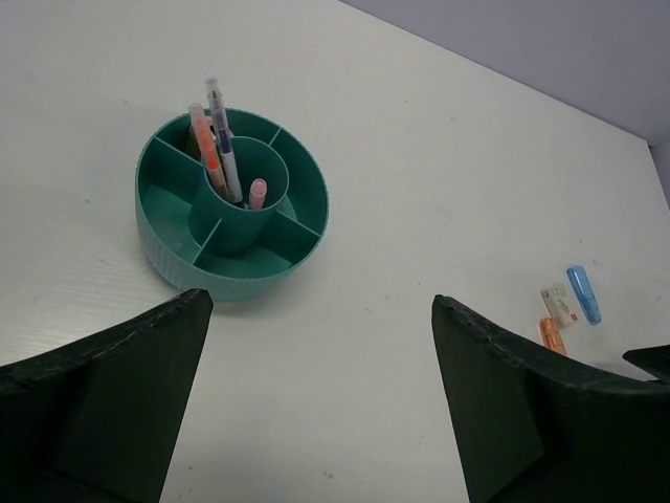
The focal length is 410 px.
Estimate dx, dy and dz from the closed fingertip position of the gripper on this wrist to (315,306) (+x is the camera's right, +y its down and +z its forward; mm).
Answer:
(-13, 34, 263)

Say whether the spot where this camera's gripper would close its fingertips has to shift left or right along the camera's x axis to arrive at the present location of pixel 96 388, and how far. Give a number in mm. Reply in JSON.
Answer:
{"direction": "left", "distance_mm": 42}

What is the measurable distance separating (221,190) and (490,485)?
0.26 metres

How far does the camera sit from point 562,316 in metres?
0.54

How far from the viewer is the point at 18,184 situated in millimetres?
337

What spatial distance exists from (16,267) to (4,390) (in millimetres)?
325

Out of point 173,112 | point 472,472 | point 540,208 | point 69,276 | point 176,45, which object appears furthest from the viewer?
point 540,208

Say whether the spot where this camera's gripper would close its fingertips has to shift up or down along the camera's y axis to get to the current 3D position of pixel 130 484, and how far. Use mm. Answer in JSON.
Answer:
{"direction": "down", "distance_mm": 37}

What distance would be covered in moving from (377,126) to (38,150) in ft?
1.22

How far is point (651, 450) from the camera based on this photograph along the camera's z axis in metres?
0.05

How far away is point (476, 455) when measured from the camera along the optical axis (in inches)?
4.00

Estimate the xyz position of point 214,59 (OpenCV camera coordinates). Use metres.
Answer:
(-0.138, -0.223, 0.465)

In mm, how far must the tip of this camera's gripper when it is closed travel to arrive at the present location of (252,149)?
199

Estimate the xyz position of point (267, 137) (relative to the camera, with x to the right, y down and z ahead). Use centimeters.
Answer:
(-5.9, -10.3, 35.9)

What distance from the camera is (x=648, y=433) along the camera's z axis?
5.0 cm

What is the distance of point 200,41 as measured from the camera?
465 mm

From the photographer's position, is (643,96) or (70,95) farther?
(643,96)

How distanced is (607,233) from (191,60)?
674mm

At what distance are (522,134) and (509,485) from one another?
0.69 m

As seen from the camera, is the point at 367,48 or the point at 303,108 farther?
the point at 367,48

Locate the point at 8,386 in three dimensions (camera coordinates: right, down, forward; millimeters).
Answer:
(-50, 20, 62)

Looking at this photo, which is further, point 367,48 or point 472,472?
point 367,48

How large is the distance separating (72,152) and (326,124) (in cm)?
27.1

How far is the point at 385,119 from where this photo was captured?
0.55 metres

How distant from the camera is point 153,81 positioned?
0.42 metres

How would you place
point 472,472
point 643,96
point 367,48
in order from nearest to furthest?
point 472,472 → point 367,48 → point 643,96

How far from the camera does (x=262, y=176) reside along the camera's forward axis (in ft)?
1.08
